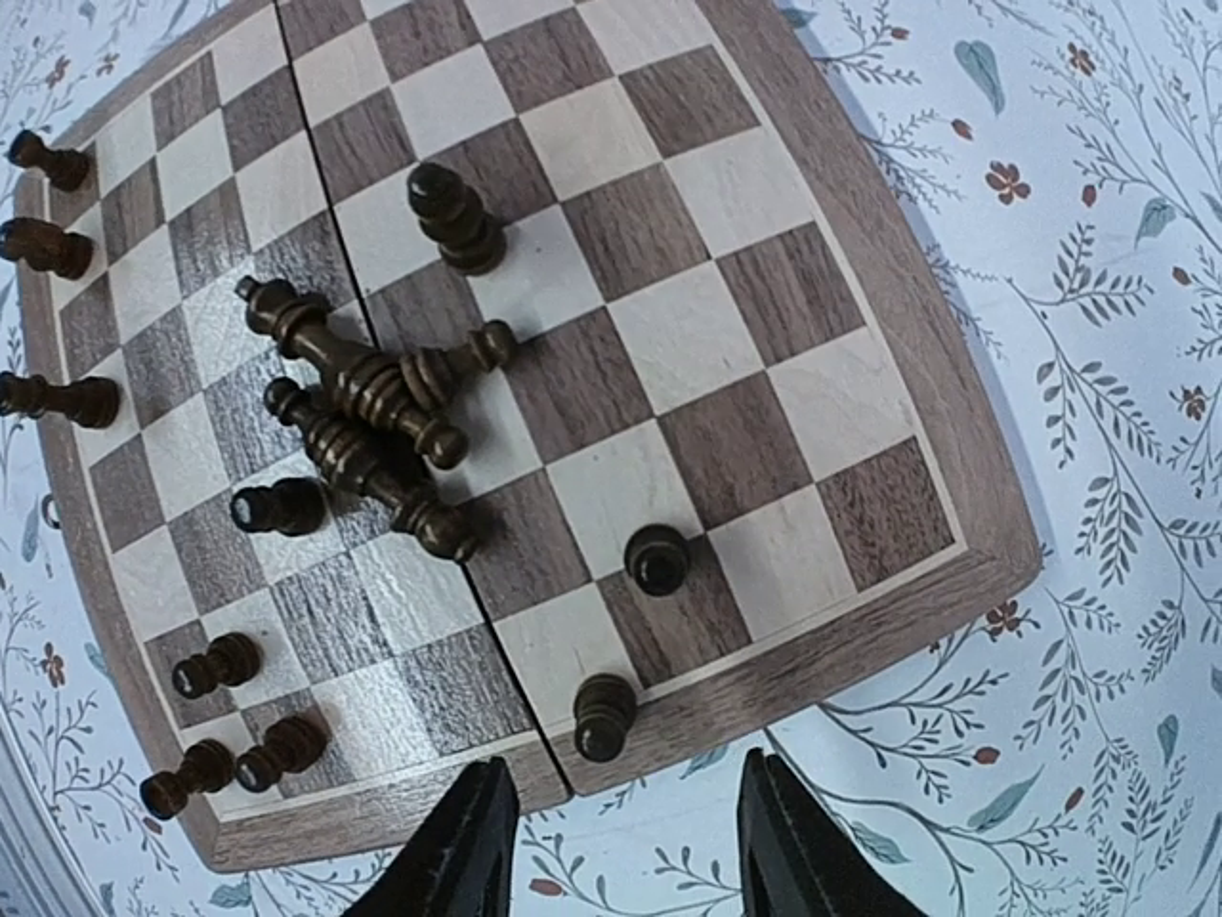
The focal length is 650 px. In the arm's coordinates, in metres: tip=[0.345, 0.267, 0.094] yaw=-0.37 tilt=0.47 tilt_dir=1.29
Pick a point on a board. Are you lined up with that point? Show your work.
Board: at (745, 373)
Going straight down, the gripper lands at: (634, 670)
Offset right in the image ~ 0.029 m
Offset up in the image ~ 0.072 m
Image right, in the arm's axes = (cos(yaw), sin(yaw)) = (cos(-0.37), sin(-0.37)) = (0.932, -0.362)
Image up, in the arm's axes = (-sin(yaw), cos(yaw)) = (0.362, 0.932)
Move = offset right * image right + offset up * image up = 0.029 * (0.932, -0.362) + 0.072 * (0.362, 0.932) = (0.053, 0.057) m
Goal = tip + move = (0.345, 0.267) + (0.053, 0.057) = (0.398, 0.324) m
Length of the move = sqrt(0.053**2 + 0.057**2) = 0.078 m
Lined up (within 0.02 m)? 0.078 >= 0.02, so no
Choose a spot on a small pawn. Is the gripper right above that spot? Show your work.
Small pawn: at (468, 237)
Going straight down, the gripper lands at: (634, 670)
Offset right in the image ~ -0.036 m
Offset up in the image ~ 0.106 m
Image right, in the arm's axes = (cos(yaw), sin(yaw)) = (cos(-0.37), sin(-0.37)) = (0.932, -0.362)
Image up, in the arm's axes = (-sin(yaw), cos(yaw)) = (0.362, 0.932)
Move = offset right * image right + offset up * image up = -0.036 * (0.932, -0.362) + 0.106 * (0.362, 0.932) = (0.005, 0.112) m
Goal = tip + move = (0.345, 0.267) + (0.005, 0.112) = (0.350, 0.379) m
Length of the move = sqrt(0.005**2 + 0.112**2) = 0.112 m
Lined up (within 0.02 m)? 0.112 >= 0.02, so no
